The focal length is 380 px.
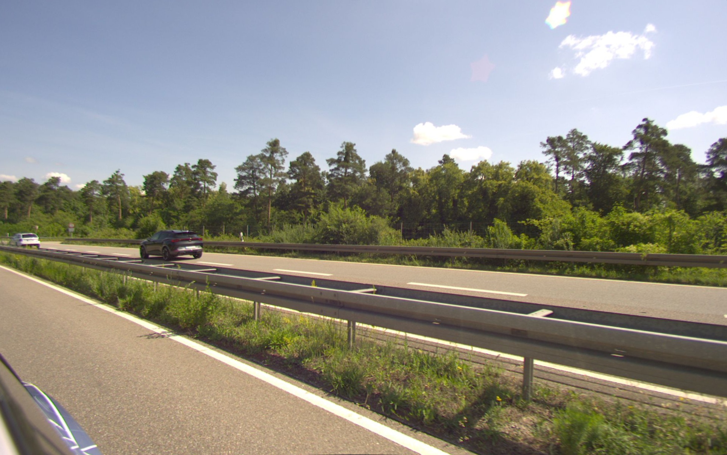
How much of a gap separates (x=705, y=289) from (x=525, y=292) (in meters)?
3.96

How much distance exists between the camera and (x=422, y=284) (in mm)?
9617

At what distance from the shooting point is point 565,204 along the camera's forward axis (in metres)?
57.7

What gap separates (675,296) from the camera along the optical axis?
740 centimetres

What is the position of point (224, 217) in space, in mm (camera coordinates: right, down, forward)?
(-25539, -1724, 72421)

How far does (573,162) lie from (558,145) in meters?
4.78

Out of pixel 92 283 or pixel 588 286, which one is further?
pixel 92 283

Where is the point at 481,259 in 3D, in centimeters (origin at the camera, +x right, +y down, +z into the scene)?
(448, 117, 1366)

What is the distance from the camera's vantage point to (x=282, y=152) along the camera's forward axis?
77.4 m

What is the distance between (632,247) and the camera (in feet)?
35.0

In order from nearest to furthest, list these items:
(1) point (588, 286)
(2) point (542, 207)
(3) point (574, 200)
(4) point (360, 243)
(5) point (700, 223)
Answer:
(1) point (588, 286), (5) point (700, 223), (4) point (360, 243), (2) point (542, 207), (3) point (574, 200)

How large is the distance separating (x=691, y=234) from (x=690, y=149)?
80083 millimetres

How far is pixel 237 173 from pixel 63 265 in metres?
65.4

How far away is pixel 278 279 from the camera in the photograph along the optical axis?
37.1 ft

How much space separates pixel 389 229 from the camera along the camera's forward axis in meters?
17.6

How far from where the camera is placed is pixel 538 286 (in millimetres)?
8853

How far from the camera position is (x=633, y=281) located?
30.5 ft

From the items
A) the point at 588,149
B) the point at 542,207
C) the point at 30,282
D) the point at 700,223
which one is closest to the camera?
the point at 700,223

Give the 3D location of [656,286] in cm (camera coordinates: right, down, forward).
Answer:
(664, 129, 840)

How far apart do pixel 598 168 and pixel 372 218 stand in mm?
69873

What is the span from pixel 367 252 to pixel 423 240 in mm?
2444

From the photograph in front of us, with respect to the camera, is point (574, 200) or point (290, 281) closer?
point (290, 281)
